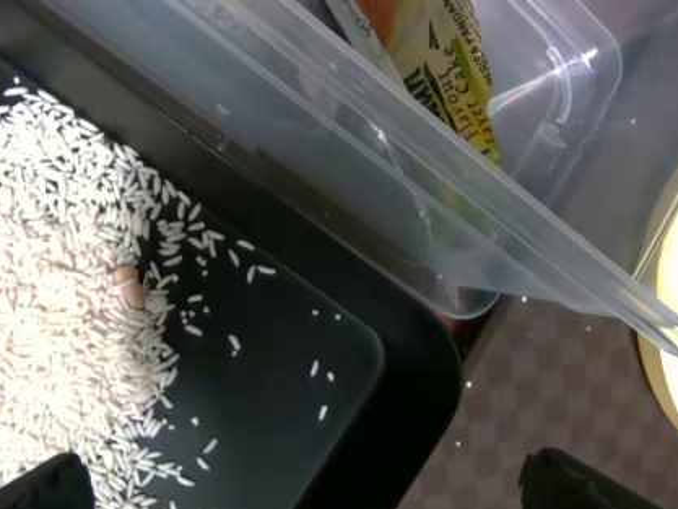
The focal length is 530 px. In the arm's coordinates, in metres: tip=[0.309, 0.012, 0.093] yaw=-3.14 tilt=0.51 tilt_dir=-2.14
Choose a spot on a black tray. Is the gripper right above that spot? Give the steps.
Black tray: at (316, 374)
Going straight down, the gripper lands at: (220, 377)
Gap right in the image ≈ 0.037 m
Gap up in the image ≈ -0.001 m
Image right, in the arm's axes = (cos(yaw), sin(yaw)) = (cos(-3.14), sin(-3.14)) = (-1.000, -0.002)
Image up, in the arm's axes = (-sin(yaw), cos(yaw)) = (0.002, -1.000)
Move = gap right × image right + gap up × image up = 0.037 × (-1.000, -0.002) + (-0.001) × (0.002, -1.000) = (-0.037, 0.001) m
Goal = tip + move = (0.309, 0.012) + (-0.037, 0.001) = (0.272, 0.013) m
Length of the move = √((-0.037)² + 0.001²) = 0.037 m
Lined up (within 0.02 m)? 0.037 ≥ 0.02, so no
